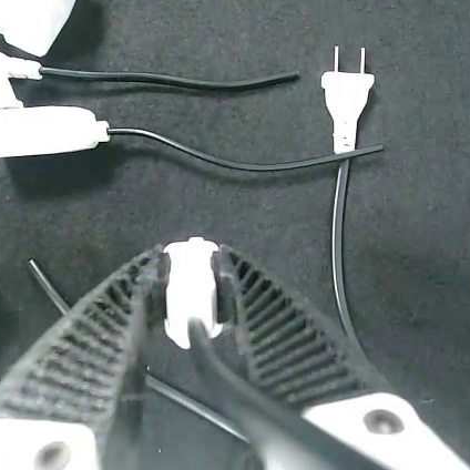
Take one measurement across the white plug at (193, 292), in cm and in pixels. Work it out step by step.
True span ≈ 1.3 cm
Endpoints: (165, 294), (216, 292)
Apparent span = √((216 - 165)² + (294 - 292)²) = 51 px
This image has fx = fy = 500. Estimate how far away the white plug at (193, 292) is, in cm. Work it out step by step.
Depth = focal length · true span / apparent span = 500 · 1.3 / 51 = 12.7 cm
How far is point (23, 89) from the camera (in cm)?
25.9
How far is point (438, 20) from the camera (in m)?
0.256
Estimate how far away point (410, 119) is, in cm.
24.3
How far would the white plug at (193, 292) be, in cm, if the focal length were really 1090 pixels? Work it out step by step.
Depth = focal length · true span / apparent span = 1090 · 1.3 / 51 = 27.8 cm
